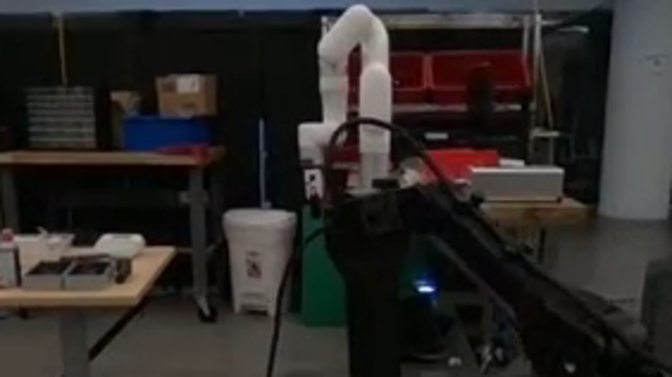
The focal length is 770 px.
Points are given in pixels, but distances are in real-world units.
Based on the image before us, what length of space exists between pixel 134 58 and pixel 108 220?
44.94 inches

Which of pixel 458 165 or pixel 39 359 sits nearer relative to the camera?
pixel 458 165

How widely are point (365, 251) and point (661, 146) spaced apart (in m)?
5.846

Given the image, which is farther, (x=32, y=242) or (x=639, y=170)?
(x=639, y=170)

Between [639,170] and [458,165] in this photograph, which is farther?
[639,170]

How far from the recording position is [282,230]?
480.1 centimetres

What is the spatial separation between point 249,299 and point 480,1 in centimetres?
287.4

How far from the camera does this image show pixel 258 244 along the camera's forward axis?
15.763ft

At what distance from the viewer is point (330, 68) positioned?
8.531 feet

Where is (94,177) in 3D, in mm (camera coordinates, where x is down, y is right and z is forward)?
(-68, -1632, 5186)

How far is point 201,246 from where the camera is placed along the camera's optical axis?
16.200 feet

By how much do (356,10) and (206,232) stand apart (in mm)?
2787

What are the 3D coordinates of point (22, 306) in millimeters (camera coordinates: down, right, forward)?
(356, -950, 2276)

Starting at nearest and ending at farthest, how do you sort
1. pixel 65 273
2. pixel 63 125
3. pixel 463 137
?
1. pixel 65 273
2. pixel 463 137
3. pixel 63 125

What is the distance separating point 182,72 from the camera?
5402 mm

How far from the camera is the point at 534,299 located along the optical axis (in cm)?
59.3

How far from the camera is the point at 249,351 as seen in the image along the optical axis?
166.95 inches

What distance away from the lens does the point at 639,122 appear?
6.003 meters

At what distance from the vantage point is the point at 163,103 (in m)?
5.248

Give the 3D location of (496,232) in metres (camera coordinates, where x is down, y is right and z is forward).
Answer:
(0.038, 0.133, 0.645)

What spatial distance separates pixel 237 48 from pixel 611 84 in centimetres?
284.3

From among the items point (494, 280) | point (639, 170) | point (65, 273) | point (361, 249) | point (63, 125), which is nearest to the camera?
point (494, 280)

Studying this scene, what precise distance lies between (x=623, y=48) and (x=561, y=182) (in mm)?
3822
